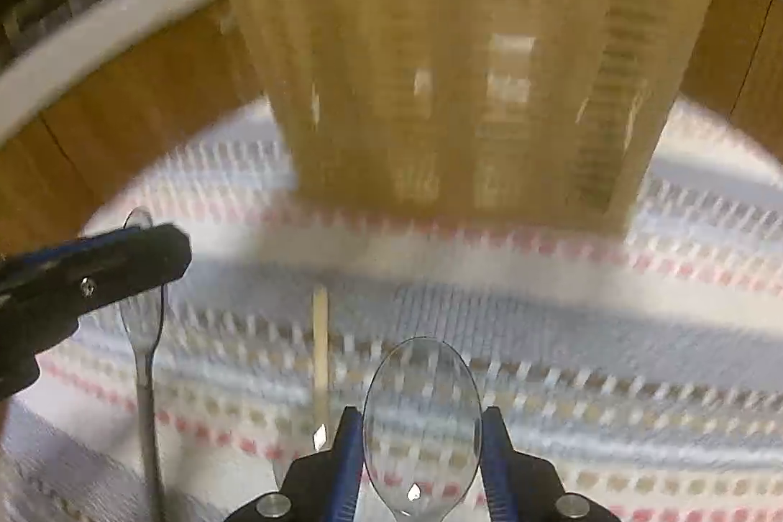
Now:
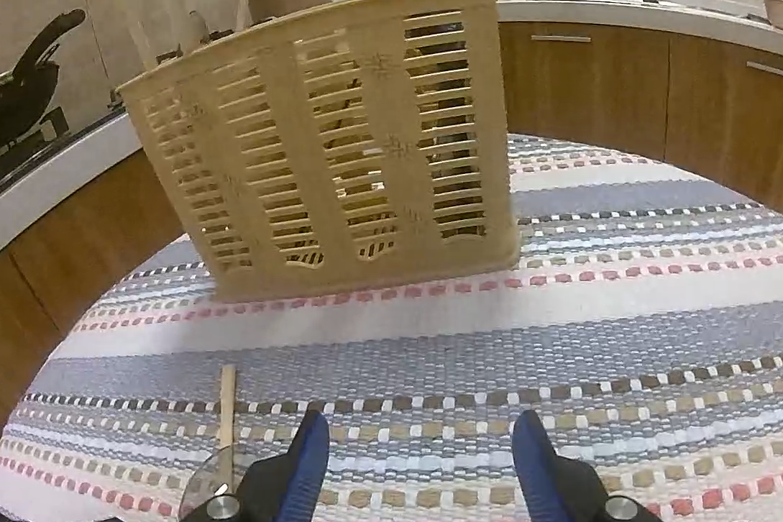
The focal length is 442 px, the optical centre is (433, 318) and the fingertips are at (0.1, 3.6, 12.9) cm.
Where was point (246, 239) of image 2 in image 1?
[352, 151]
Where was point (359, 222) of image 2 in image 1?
[491, 165]
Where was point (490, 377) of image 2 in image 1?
[594, 360]
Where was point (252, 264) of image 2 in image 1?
[351, 177]
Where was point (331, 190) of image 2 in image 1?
[470, 126]
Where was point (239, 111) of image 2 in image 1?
[383, 13]
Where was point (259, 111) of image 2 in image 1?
[409, 20]
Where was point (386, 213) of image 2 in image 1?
[522, 162]
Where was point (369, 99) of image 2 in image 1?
[547, 44]
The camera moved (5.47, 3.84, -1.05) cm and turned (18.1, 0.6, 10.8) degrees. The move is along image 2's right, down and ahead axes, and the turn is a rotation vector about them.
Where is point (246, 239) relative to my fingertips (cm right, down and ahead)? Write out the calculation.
In image 1: (352, 151)
Lens distortion: too large to triangulate
Estimated depth ≈ 23.2 cm
Right of the camera ≈ -10.6 cm
Down from the camera ≈ -4.4 cm
Offset = (right, down, depth) − fingertips = (-10.6, -4.4, 23.2) − (0.1, 3.6, 12.9) = (-10.7, -8.0, 10.3) cm
Between the fingers? no
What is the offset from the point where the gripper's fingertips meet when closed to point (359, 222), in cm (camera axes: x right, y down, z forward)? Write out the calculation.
In image 1: (491, 165)
Lens distortion: small
Without the rotation = (491, 165) rotated by (-18.1, -0.6, -10.8) degrees = (468, 303)
Disparity in x = 468 − 359 = 109 px
Pixels from centre = 468 − 433 = 35 px
Depth = (focal length × move right − pixels from centre × move ahead) ÷ disparity = (442 × 5.47 − 35 × (-1.05)) ÷ 109 = (2417.74 − (-36.75)) ÷ 109 = 2454.49 ÷ 109 = 22.5 cm
Right of the camera = (x − centre x) × depth ÷ focal length = (359 − 433) × 22.5 ÷ 442 = -3.8 cm
Down from the camera = (y − centre y) × depth ÷ focal length = (222 − 318) × 22.5 ÷ 442 = -4.9 cm
Offset = (right, down, depth) − fingertips = (-3.8, -4.9, 22.5) − (0.1, 3.6, 12.9) = (-3.9, -8.5, 9.6) cm
Between the fingers? no
